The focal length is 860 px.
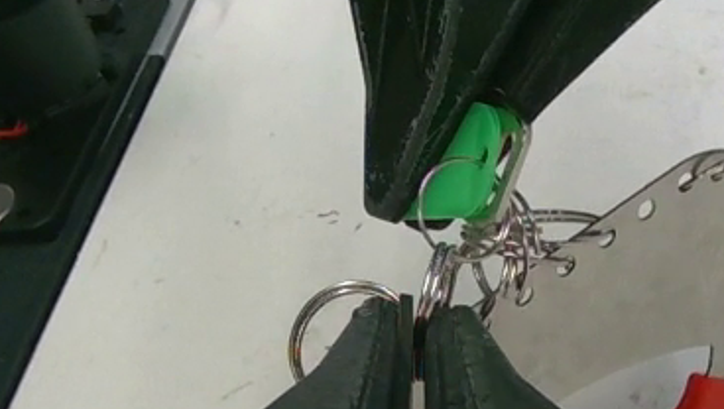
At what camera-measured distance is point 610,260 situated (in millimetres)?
161

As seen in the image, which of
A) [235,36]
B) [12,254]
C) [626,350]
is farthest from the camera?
[235,36]

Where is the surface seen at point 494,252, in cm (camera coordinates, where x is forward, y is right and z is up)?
(15.5, 2.4, -0.9)

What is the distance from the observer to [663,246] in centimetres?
16.5

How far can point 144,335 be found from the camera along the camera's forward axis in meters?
0.331

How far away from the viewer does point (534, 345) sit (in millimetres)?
161

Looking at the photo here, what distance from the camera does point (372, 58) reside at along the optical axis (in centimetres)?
18.0

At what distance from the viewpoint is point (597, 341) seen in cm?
16.7

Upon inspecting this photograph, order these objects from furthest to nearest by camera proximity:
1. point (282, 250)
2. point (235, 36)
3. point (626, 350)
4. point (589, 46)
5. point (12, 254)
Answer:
point (235, 36), point (12, 254), point (282, 250), point (626, 350), point (589, 46)

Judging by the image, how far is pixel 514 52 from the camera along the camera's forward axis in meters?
0.152

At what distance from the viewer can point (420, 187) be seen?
0.563 ft

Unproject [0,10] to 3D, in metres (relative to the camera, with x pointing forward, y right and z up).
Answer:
(0.397, -0.160, 0.087)

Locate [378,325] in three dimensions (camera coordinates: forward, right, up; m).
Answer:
(0.126, 0.003, -0.018)

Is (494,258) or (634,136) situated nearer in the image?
(494,258)

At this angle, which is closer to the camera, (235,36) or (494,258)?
(494,258)

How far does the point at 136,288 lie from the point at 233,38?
0.574 feet

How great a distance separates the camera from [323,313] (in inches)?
12.54

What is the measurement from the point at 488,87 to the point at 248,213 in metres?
0.223

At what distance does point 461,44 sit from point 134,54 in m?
0.351

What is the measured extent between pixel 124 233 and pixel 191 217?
0.030 m

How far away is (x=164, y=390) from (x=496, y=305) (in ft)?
0.612

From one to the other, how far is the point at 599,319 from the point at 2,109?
0.347 metres

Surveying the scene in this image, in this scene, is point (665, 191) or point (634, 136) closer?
point (665, 191)
